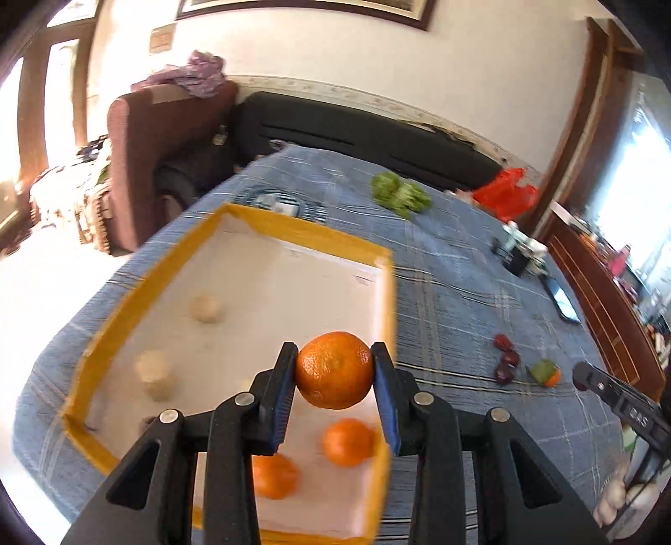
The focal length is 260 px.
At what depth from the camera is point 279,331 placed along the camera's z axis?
236 millimetres

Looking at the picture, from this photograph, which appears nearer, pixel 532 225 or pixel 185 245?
pixel 185 245

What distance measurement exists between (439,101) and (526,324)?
1.588 meters

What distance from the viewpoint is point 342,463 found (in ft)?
0.471

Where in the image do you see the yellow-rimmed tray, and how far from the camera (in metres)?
(387, 293), 0.261 metres

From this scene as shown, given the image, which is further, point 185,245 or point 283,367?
point 185,245

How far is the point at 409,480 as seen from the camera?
156mm

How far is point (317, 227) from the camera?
312mm

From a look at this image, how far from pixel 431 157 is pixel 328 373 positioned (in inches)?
61.14

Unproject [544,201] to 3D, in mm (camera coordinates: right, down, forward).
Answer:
(1385, -531, 1210)

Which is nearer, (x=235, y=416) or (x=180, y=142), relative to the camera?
(x=235, y=416)

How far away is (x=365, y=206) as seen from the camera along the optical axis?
18.40 inches

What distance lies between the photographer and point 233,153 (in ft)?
4.276

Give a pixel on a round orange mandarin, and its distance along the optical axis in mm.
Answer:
[334, 376], 94 mm

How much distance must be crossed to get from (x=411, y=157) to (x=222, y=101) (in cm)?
119.2

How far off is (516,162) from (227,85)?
6.646ft

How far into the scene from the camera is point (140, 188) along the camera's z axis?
0.939m

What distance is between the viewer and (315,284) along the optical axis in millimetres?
294

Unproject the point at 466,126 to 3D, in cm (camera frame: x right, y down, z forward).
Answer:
(87.7, -103.4, 132.1)
